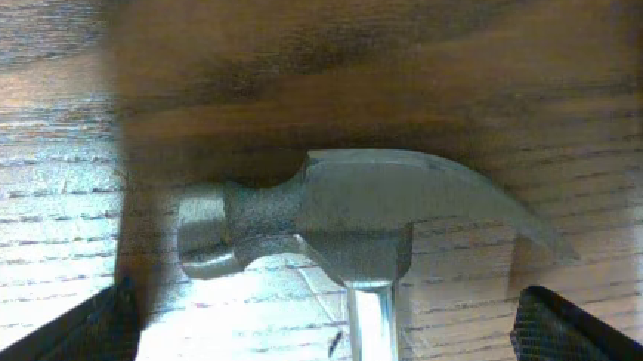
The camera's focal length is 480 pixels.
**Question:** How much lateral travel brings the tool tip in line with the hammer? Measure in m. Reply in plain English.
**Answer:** About 0.003m to the right, I think.

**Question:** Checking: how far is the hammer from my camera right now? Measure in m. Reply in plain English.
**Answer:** Around 0.077m.

